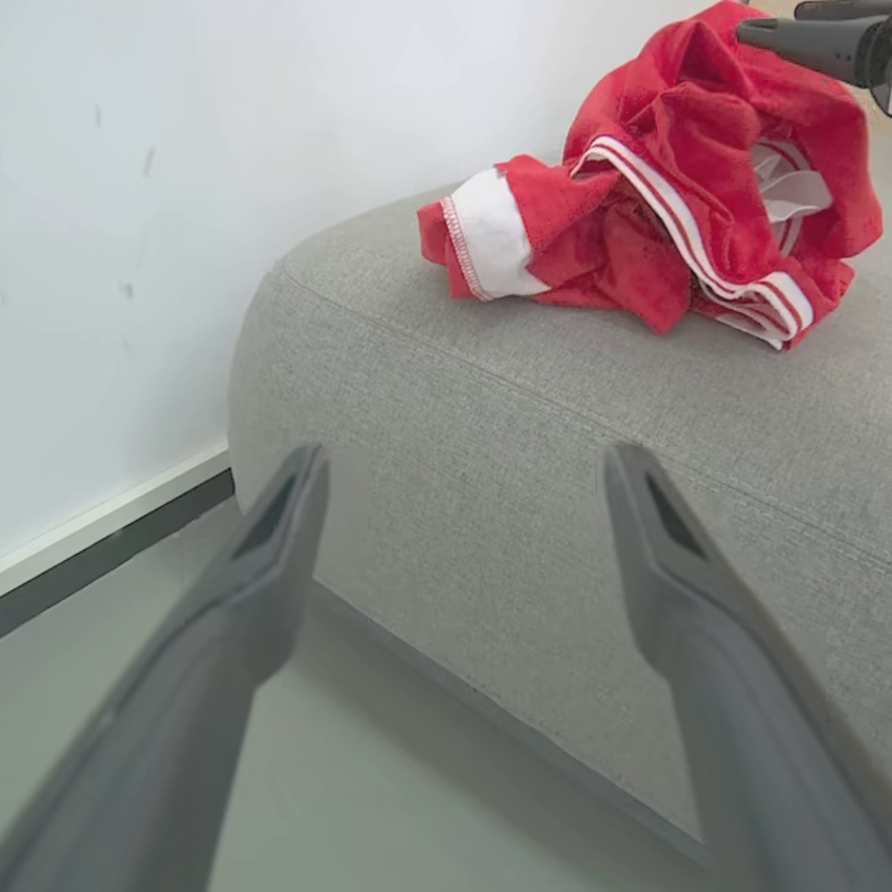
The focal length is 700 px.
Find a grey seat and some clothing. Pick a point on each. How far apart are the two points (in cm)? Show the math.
Grey seat: pixel (882, 457), depth ≈ 34.4 cm
Clothing: pixel (705, 206), depth ≈ 36.9 cm
Gap across the image ≈ 15.6 cm
Depth gap = 36.9 - 34.4 = 2.5 cm
Straight-line distance = sqrt(gap across the image^2 + depth gap^2) = sqrt(15.6^2 + 2.5^2) = 15.8 cm
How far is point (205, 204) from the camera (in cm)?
55.8
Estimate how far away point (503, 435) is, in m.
0.388
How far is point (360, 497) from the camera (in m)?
0.448
